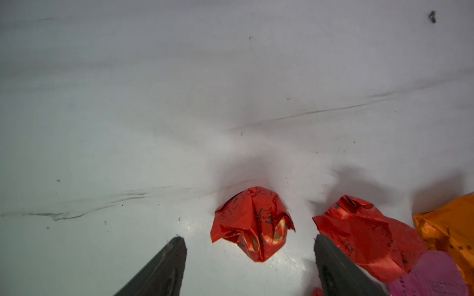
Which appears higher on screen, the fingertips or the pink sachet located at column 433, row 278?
The fingertips
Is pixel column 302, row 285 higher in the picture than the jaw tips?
No
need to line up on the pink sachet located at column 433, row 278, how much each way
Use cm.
16.3 cm right, 6.8 cm down
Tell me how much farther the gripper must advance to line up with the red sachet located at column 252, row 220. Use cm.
Approximately 2.5 cm
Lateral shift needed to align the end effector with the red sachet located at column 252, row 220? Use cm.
0.9 cm right
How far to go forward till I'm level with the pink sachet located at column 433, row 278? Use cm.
Approximately 1.6 cm
